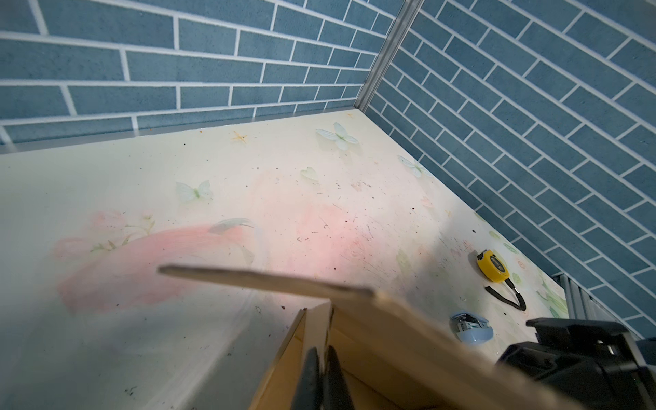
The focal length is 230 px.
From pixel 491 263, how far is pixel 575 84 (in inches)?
15.87

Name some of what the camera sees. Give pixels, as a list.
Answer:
- paper box (390, 319)

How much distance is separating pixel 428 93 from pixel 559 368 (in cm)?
67.3

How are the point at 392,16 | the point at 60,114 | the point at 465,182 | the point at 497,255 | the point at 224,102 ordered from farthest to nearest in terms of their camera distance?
the point at 465,182, the point at 392,16, the point at 497,255, the point at 224,102, the point at 60,114

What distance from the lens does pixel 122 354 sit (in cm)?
18.6

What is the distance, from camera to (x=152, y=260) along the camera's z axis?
23.6 centimetres

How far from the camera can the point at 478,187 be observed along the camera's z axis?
659 mm

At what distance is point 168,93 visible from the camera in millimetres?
345

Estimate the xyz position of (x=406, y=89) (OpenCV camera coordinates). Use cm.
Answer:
(26.0, -37.4, 68.4)

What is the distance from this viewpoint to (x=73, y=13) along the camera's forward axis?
0.231 metres

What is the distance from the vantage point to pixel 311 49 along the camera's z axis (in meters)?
0.478

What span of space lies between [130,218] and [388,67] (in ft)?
2.444

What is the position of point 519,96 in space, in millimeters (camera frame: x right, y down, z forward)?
(472, -281, 542)

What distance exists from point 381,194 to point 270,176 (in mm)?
235

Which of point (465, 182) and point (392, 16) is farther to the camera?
point (465, 182)

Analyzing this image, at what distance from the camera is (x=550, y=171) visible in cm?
55.4

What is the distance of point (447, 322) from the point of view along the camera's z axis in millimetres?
346

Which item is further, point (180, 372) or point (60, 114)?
point (60, 114)
